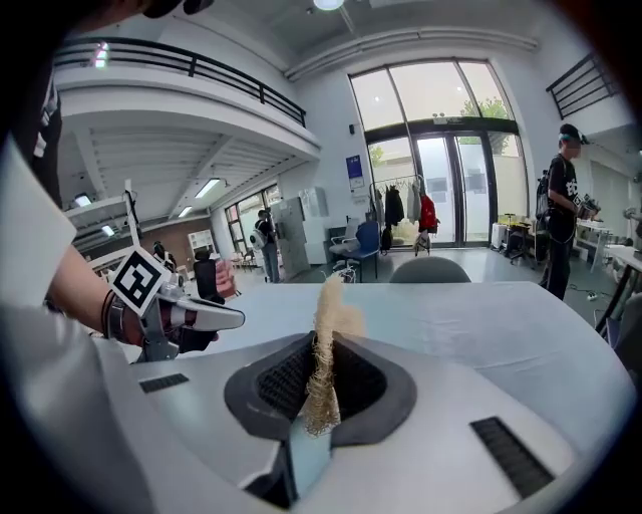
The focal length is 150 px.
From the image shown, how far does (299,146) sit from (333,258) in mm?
2434

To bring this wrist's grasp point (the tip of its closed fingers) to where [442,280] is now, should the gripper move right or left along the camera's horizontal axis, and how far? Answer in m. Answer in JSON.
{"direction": "right", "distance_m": 0.411}

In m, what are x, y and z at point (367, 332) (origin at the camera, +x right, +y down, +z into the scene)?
(0.096, 0.166, 0.308)

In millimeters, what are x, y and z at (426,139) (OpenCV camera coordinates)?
(2160, -2513, 2322)

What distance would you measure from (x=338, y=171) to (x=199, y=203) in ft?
15.172

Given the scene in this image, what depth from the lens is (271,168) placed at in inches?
138.73

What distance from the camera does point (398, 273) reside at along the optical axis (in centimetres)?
50.7

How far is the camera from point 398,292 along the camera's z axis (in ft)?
1.422

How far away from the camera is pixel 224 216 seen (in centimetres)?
465.2

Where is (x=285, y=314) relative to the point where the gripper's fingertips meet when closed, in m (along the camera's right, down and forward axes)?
(-0.111, 0.119, 0.328)

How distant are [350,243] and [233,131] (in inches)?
94.61

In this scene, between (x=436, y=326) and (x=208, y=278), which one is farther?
(x=208, y=278)

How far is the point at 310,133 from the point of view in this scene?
8.779ft

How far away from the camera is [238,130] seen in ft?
4.634

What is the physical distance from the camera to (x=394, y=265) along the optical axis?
258.2 centimetres

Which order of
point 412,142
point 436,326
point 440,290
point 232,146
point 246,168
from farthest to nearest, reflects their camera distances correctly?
point 246,168 > point 412,142 > point 232,146 > point 440,290 > point 436,326

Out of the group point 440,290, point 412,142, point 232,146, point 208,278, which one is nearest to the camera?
point 440,290

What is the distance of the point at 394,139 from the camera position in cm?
257.9

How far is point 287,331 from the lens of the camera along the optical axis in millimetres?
359

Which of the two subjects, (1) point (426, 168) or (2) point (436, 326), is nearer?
(2) point (436, 326)

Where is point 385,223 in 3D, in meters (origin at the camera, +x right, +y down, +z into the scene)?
(1.241, -0.703, 2.893)

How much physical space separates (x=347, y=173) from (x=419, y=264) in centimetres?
312.1

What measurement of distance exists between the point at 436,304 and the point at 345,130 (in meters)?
3.755

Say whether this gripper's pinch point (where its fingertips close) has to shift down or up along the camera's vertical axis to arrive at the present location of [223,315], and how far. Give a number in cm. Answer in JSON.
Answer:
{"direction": "down", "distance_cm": 2.9}

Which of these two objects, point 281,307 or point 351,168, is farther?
point 351,168

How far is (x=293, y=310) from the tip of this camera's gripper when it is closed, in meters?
0.372

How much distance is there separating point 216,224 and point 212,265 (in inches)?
170.35
